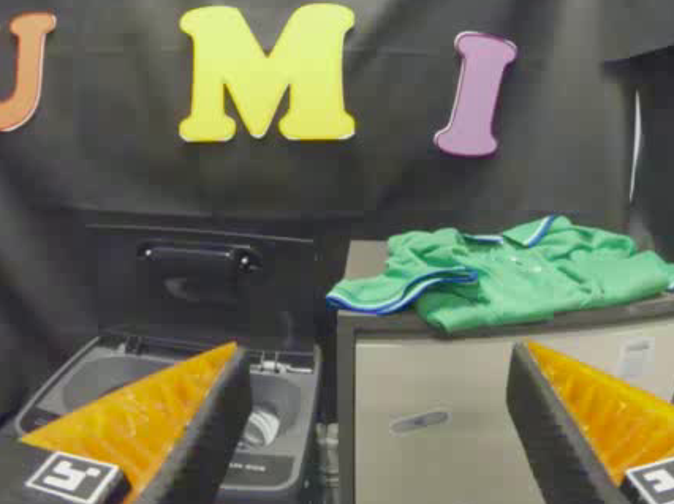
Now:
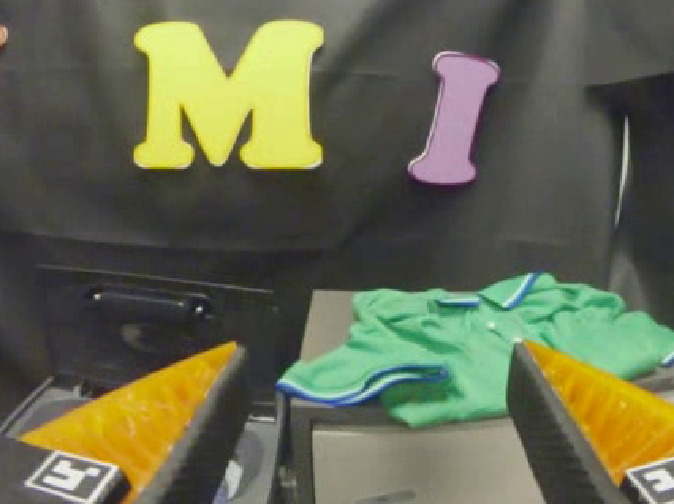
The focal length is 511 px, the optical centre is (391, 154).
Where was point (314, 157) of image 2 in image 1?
[347, 128]
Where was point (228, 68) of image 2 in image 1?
[267, 48]
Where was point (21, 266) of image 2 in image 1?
[66, 239]
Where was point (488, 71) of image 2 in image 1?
[506, 50]
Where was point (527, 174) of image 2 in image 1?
[547, 145]
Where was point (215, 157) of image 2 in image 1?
[256, 129]
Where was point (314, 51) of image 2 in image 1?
[346, 32]
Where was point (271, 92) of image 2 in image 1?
[307, 69]
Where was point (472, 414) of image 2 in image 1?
[499, 319]
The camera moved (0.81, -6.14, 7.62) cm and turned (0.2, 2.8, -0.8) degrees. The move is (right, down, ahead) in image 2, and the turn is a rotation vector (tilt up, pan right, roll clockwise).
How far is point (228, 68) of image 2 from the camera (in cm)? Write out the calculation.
In image 1: (267, 48)
Lens distortion: too large to triangulate
Depth: about 90.1 cm
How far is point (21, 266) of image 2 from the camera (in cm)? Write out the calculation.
In image 1: (66, 239)
Lens distortion: too large to triangulate
Depth: about 83.9 cm
